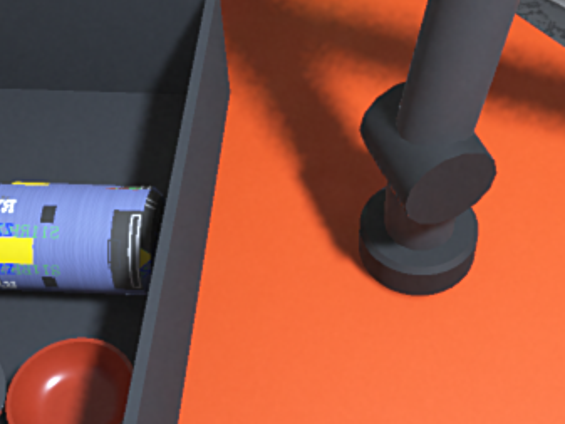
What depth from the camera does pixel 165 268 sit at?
2.049ft

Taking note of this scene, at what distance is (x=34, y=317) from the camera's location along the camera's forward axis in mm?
746

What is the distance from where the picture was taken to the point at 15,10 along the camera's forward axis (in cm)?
81.8

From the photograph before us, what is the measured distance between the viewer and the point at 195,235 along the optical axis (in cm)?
73.0

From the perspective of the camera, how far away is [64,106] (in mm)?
876

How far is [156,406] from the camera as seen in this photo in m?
0.617

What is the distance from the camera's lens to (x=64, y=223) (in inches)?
27.67
